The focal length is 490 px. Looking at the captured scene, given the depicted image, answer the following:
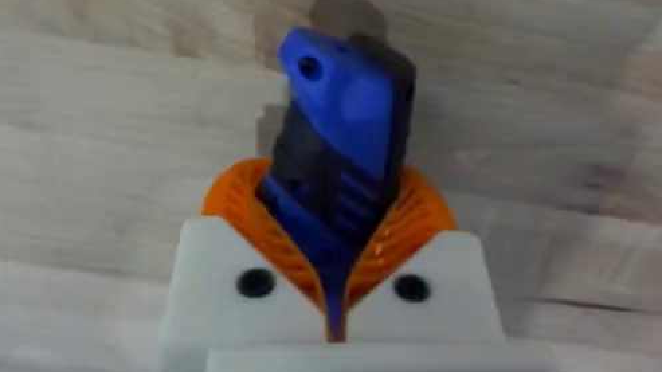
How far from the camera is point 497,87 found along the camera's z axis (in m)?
0.197

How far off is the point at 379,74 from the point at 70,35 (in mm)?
125

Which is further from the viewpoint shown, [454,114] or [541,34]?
[454,114]

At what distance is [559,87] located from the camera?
19.6 centimetres

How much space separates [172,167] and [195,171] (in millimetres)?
11

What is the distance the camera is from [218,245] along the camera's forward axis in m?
0.151

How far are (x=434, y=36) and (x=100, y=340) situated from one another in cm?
25.6

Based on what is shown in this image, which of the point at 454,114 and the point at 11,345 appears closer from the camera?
the point at 454,114

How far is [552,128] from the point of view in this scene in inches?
8.13

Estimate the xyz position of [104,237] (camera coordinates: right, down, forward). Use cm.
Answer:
(-11.6, 2.6, 25.1)

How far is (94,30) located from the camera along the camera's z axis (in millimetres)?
190

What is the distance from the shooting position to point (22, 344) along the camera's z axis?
30.1 cm

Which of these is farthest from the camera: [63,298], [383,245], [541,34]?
[63,298]

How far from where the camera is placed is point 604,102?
19.9 centimetres

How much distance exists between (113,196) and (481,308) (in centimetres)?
18.0

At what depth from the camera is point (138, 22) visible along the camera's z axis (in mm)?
187

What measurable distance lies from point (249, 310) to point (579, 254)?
182mm

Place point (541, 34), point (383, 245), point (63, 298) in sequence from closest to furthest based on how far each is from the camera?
point (383, 245) < point (541, 34) < point (63, 298)

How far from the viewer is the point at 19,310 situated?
28.4cm

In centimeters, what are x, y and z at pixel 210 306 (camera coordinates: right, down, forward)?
(-3.2, 3.2, 13.3)

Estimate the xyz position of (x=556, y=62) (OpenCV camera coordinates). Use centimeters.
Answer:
(8.8, -4.8, 19.0)

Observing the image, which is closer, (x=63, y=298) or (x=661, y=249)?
(x=661, y=249)

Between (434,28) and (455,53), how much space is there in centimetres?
1.3
